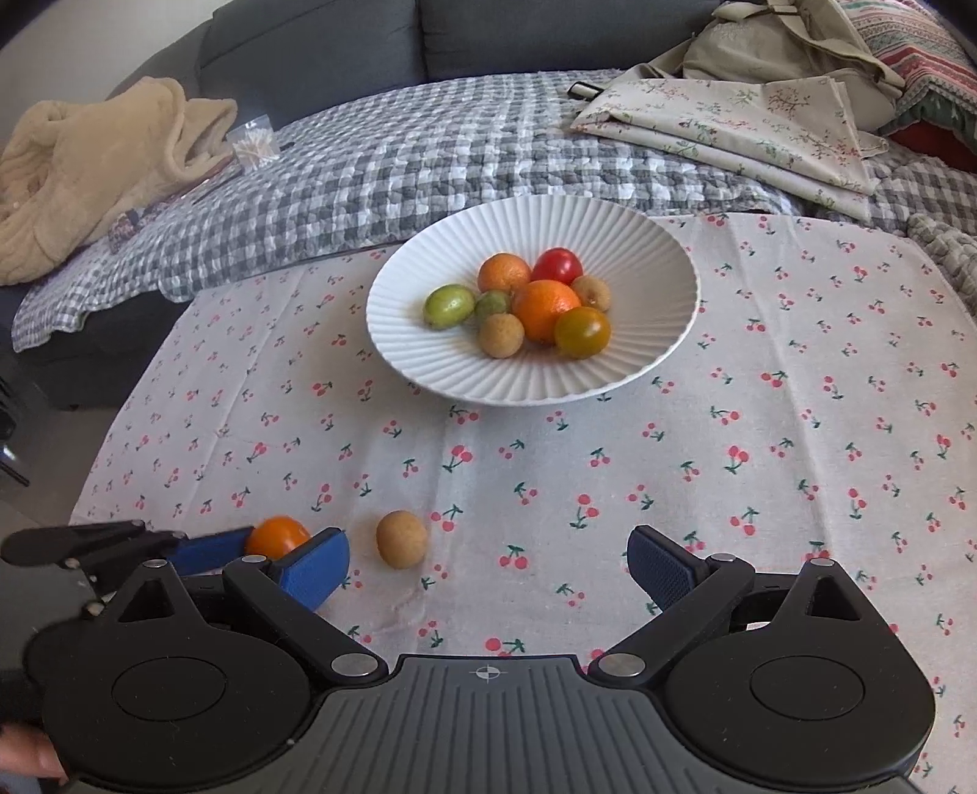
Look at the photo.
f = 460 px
is the brown round fruit at (500, 335) thinner than 4 centimetres across
[A] No
[B] Yes
[B] Yes
How much distance separates the camera from the brown round fruit at (500, 335)?
[A] 226.8 centimetres
[B] 25.8 centimetres
[C] 53.3 centimetres
[D] 109.9 centimetres
[B] 25.8 centimetres
What distance separates the white ribbed plate at (622, 246) from the camera?
[A] 15.4 centimetres
[B] 30.2 centimetres
[B] 30.2 centimetres
